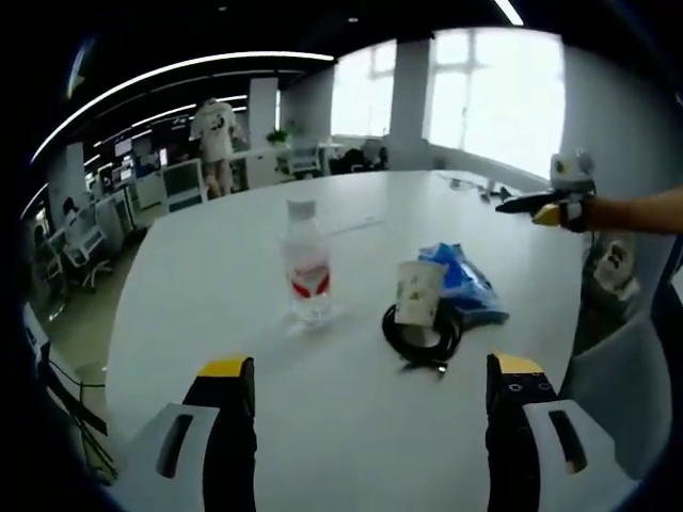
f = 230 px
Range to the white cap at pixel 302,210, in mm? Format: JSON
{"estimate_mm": 222}
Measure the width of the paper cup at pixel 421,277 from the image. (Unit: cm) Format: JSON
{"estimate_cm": 5.6}
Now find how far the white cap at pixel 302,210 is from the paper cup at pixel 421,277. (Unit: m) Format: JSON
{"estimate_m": 0.165}
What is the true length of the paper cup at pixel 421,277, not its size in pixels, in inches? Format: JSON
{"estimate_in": 3.1}
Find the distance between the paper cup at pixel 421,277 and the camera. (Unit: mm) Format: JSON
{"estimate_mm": 282}
